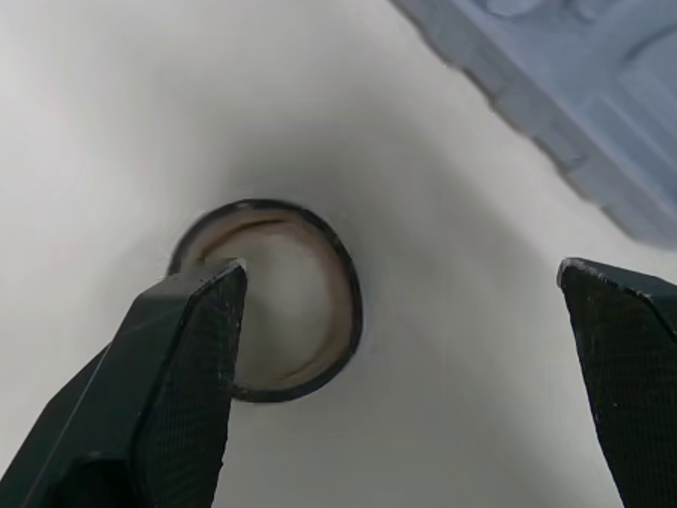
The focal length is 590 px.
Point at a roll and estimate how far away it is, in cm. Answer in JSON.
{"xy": [273, 320], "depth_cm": 12.9}
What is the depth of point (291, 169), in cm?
14.0
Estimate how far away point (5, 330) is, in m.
0.12
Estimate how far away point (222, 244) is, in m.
0.13
